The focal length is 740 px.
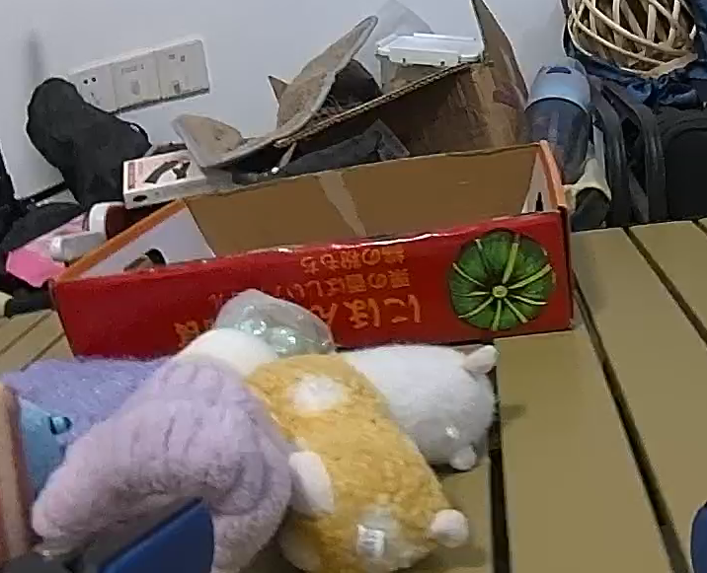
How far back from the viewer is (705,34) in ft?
2.832

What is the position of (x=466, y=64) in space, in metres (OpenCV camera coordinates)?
(0.117, -0.241, 0.763)

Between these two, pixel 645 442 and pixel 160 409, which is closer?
pixel 160 409

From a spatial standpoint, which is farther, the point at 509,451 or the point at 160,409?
the point at 509,451

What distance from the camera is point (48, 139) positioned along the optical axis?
1.144 meters

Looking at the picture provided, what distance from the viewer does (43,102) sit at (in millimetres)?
1164

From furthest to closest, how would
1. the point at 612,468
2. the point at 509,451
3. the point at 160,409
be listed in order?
the point at 509,451 > the point at 612,468 > the point at 160,409

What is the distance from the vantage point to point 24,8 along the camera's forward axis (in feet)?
3.911

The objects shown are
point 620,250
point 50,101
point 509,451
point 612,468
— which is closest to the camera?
point 612,468

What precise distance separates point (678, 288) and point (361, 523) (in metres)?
0.304

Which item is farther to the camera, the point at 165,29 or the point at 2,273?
the point at 165,29

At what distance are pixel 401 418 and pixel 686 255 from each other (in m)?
0.303

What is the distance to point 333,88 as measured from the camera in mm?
885

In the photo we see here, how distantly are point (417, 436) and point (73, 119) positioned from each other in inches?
40.79

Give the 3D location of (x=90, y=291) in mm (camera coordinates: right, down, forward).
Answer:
(-172, 2, 459)

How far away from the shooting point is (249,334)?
340 mm

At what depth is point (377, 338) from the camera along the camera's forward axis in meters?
0.432

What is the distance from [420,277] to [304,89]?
1.630 feet

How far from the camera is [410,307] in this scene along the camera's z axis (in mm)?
420

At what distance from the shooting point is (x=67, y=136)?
112.5cm

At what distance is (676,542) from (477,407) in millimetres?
108

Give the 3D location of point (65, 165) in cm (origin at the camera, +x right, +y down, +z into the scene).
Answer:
(-47.5, -20.1, 113.2)

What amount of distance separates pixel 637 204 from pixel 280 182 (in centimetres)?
32.4
